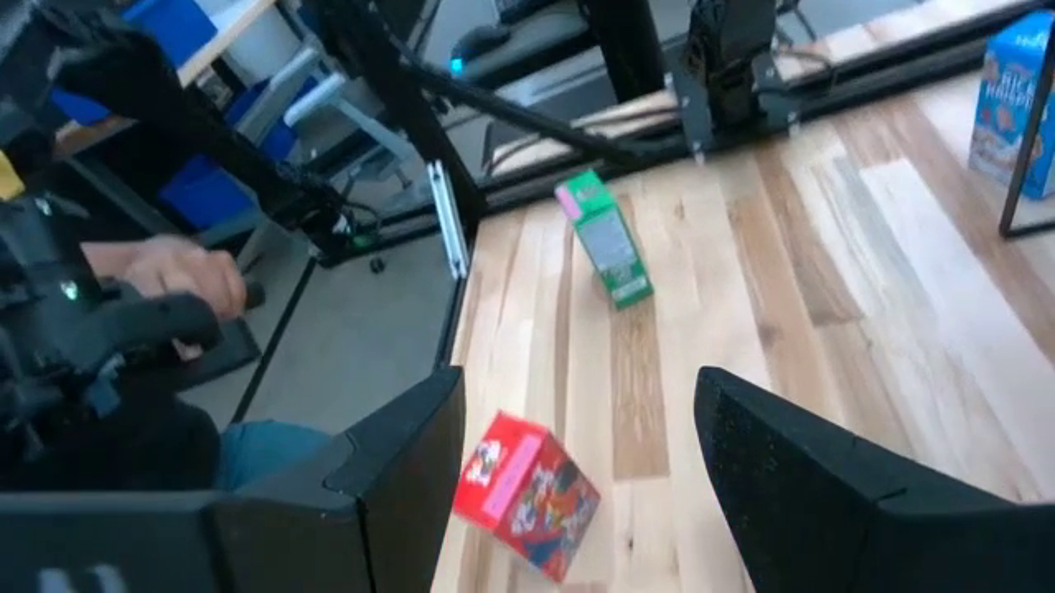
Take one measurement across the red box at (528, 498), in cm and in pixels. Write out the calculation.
Real span ≈ 7.2 cm
Opposite edges: (500, 539), (563, 449)
Span in pixels = √((563 − 500)² + (539 − 449)²) = 110 px
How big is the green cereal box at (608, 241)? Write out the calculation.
Real span ≈ 13.7 cm
Opposite edges: (574, 178), (640, 298)
Span in pixels = √((640 − 574)² + (298 − 178)²) = 137 px
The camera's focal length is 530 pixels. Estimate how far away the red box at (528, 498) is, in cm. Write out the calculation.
Depth = focal length × real span / span in pixels = 530 × 7.2 / 110 = 34.7 cm
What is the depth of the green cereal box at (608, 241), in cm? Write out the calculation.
Depth = focal length × real span / span in pixels = 530 × 13.7 / 137 = 53.0 cm
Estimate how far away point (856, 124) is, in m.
0.588
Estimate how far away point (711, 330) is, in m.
0.490
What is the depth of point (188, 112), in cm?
62.5
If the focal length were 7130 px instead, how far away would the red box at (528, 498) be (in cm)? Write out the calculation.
Depth = focal length × real span / span in pixels = 7130 × 7.2 / 110 = 466.7 cm
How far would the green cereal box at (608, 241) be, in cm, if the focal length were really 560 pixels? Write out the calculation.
Depth = focal length × real span / span in pixels = 560 × 13.7 / 137 = 56.0 cm
